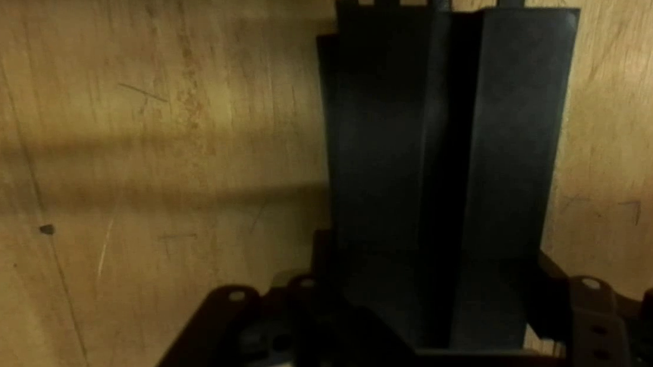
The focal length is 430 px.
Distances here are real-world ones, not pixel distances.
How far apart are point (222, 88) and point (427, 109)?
0.292 ft

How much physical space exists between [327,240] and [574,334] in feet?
0.265

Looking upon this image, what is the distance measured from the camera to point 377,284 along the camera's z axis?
0.470 feet

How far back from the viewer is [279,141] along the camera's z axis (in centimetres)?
18.3

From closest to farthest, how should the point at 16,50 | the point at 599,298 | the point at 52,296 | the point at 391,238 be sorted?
the point at 599,298
the point at 391,238
the point at 16,50
the point at 52,296

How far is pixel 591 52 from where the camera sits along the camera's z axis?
0.174 meters

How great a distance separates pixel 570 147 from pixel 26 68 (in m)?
0.225

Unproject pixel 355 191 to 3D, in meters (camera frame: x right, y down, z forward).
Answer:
(0.009, 0.002, 0.135)

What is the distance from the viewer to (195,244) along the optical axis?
19.6cm

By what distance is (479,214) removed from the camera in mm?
133

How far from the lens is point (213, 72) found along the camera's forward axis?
0.175 meters

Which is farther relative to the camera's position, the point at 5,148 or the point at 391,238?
the point at 5,148

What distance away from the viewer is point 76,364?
8.43 inches

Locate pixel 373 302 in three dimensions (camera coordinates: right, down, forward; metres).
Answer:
(0.016, 0.040, 0.145)

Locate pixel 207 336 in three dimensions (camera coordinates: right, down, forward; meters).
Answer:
(-0.027, 0.034, 0.097)

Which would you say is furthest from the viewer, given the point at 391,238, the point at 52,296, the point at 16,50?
the point at 52,296

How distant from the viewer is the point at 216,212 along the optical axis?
19.2 cm

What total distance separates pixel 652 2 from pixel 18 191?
0.888ft

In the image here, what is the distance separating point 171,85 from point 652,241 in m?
0.226

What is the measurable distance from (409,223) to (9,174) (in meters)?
0.167

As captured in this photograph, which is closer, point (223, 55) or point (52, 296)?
point (223, 55)

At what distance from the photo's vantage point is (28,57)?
0.567 ft

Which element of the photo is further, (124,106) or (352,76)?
(124,106)
